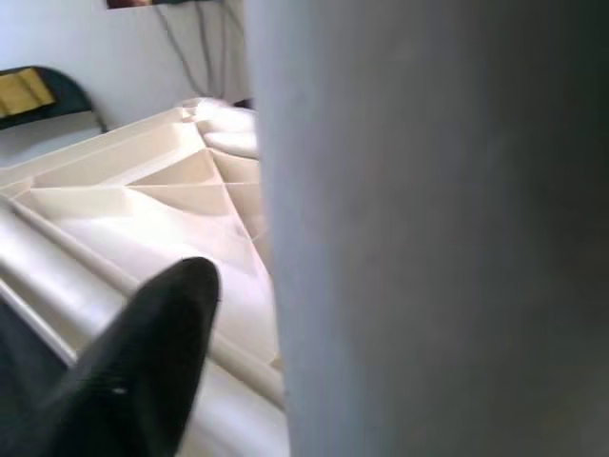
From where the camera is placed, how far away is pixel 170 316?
0.240 feet

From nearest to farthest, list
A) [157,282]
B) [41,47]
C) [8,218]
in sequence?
[157,282]
[8,218]
[41,47]

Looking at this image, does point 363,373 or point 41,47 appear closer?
point 363,373

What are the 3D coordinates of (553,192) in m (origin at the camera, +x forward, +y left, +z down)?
(0.062, -0.040, -0.006)

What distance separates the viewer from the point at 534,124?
0.291 ft

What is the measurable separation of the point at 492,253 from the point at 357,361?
3.0 cm

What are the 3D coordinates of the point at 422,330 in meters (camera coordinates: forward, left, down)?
(0.065, -0.020, 0.018)

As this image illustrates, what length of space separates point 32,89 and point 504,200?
100.2cm

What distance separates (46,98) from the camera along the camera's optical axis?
821 mm

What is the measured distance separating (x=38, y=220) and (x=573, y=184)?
1.111 feet

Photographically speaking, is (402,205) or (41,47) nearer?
(402,205)

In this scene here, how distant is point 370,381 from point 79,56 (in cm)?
104.1

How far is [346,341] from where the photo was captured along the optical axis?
7.2 centimetres

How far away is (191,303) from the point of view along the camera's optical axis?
0.080m

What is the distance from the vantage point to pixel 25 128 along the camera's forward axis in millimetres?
831

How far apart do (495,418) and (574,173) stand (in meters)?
0.041

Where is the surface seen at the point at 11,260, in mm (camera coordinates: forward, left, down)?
(234, 182, 20)

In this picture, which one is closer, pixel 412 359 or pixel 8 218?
pixel 412 359

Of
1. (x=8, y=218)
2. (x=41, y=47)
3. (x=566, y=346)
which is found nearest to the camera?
(x=566, y=346)

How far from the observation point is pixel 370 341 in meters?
0.069

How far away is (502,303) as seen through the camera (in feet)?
0.202

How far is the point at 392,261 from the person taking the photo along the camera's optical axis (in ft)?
0.232
